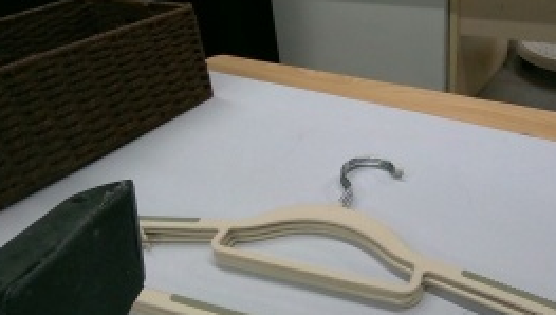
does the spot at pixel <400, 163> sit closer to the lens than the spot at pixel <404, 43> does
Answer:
Yes.
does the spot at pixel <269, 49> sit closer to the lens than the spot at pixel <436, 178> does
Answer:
No.
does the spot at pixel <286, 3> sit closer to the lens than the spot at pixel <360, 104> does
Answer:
No.
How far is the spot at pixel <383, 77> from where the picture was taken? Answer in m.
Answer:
1.72 meters.
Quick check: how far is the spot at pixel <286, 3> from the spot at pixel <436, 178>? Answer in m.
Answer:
1.58 meters.
